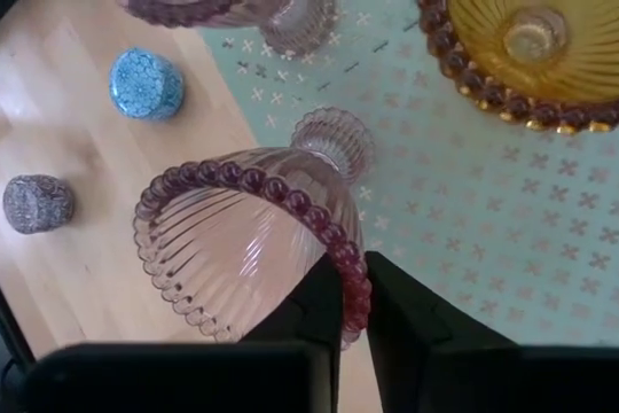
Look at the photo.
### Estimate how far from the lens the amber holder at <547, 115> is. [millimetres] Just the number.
78

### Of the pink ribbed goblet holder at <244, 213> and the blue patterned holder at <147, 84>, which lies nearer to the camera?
pink ribbed goblet holder

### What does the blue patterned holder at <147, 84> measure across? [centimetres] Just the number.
6.2

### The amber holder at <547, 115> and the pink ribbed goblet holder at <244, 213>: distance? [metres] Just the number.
0.096

